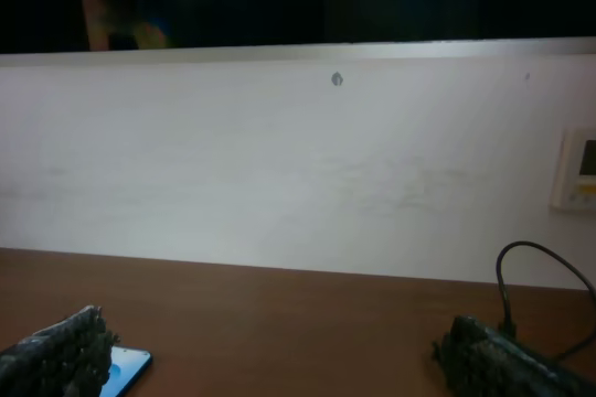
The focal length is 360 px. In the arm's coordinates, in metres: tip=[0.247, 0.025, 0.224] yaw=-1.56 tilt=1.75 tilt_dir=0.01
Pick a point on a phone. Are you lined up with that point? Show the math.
Phone: pixel (131, 360)
Where the gripper would land if it went straight down: below the picture
Gap right in the picture: about -0.175 m
Gap up in the picture: about 0.267 m
Picture right, in the arm's axes = (cos(yaw), sin(yaw)) = (cos(-1.56), sin(-1.56)) = (0.011, -1.000)
Picture up, in the arm's axes = (-sin(yaw), cos(yaw)) = (1.000, 0.011)
Move = gap right * picture right + gap up * picture up = -0.175 * (0.011, -1.000) + 0.267 * (1.000, 0.011) = (0.265, 0.178) m
Target = tip + move = (0.247, 0.025) + (0.265, 0.178) = (0.512, 0.203) m
Length of the move = sqrt(0.265^2 + 0.178^2) = 0.319 m
Lined up (within 0.02 m)? 0.319 >= 0.02, so no
